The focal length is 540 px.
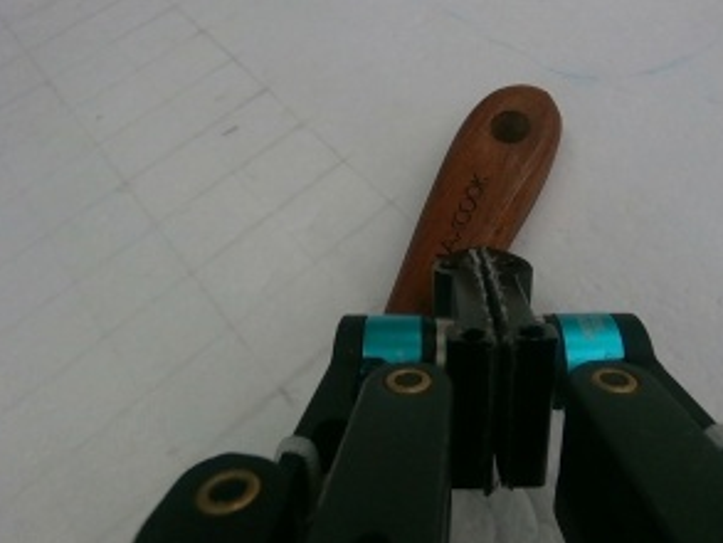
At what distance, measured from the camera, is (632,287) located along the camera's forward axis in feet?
0.361

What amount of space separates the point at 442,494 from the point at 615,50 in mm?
140

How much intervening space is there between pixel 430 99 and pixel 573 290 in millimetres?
67

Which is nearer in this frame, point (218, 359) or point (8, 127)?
point (218, 359)

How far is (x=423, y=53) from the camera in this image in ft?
0.513

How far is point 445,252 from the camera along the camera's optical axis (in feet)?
0.318

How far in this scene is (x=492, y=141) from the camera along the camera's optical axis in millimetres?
100

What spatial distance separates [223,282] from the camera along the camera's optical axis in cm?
13.2

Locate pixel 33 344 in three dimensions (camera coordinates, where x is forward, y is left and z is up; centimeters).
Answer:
(13.5, 7.7, -1.7)

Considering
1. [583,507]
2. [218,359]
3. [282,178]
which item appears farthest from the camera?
[282,178]

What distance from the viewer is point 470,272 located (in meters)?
0.088

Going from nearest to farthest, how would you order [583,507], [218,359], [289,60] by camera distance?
[583,507] < [218,359] < [289,60]

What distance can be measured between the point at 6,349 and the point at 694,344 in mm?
155

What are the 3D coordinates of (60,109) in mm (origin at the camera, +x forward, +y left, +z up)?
(174, 91, 49)

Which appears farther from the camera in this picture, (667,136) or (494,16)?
(494,16)

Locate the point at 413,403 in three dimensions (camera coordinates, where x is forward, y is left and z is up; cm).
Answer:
(6.3, -0.6, -1.6)

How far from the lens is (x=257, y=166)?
0.148 metres

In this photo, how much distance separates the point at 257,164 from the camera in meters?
0.148

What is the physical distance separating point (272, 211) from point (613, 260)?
8.3cm

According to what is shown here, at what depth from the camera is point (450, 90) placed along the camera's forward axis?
147 millimetres

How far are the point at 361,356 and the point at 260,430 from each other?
4.4 cm
